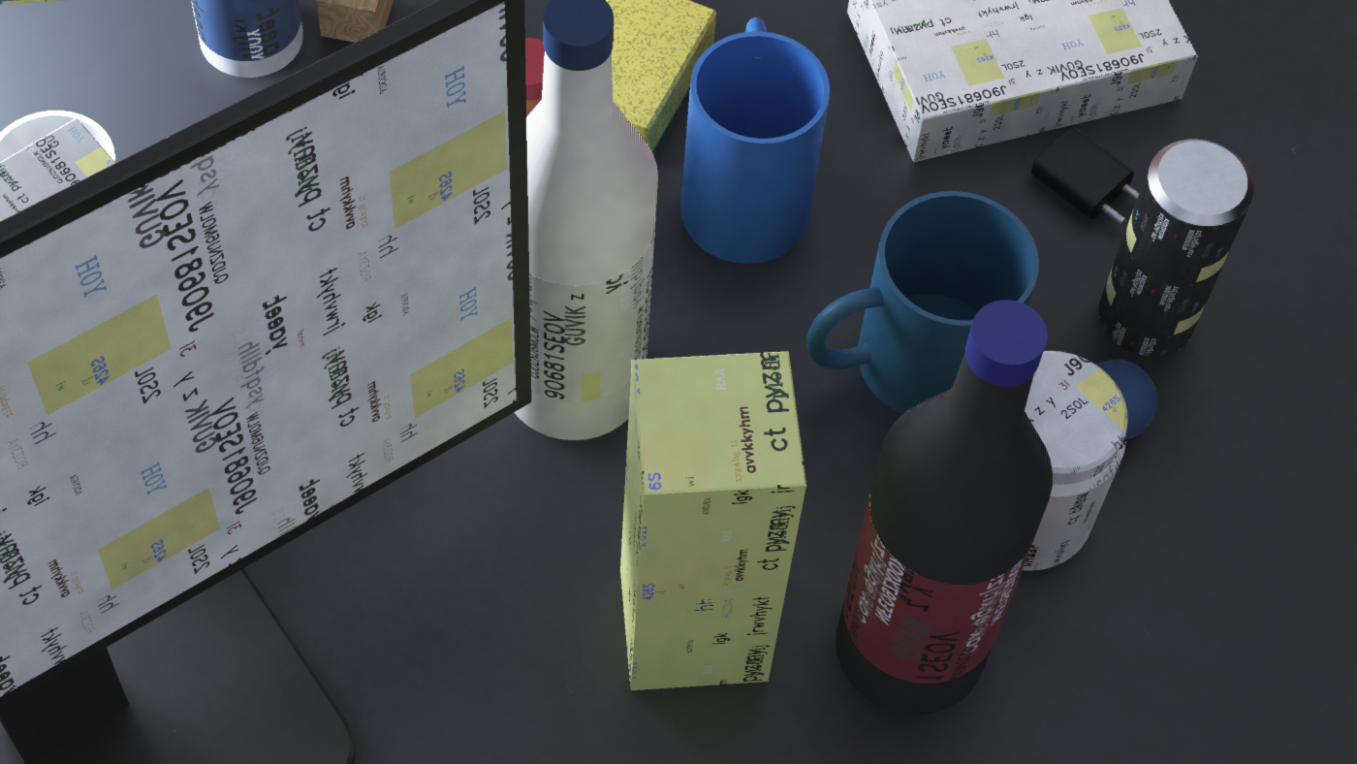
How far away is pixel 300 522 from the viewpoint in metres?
1.091

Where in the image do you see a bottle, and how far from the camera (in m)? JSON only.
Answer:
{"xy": [585, 232], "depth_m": 1.082}

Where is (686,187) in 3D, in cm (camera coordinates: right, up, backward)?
(0.4, 10.5, -128.7)

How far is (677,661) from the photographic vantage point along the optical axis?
3.772 ft

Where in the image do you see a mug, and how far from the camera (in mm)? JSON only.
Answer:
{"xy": [746, 175], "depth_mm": 1235}

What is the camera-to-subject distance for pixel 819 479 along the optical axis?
1.241 meters

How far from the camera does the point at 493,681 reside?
1.176m

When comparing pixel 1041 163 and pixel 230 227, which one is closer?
pixel 230 227

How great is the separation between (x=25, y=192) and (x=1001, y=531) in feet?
1.504

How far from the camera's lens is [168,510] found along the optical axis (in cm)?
100.9

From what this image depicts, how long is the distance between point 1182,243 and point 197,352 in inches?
20.28

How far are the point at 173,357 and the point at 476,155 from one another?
0.142 meters

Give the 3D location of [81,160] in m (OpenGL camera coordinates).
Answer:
(-0.270, 0.100, -1.075)

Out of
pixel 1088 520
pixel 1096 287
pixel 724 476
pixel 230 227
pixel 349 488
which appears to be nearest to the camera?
pixel 230 227

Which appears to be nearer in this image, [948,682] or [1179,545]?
[948,682]

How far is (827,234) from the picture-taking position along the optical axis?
4.327 ft

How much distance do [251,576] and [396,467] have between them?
136 mm

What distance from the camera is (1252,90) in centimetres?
138.3

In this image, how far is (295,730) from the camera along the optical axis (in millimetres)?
1147
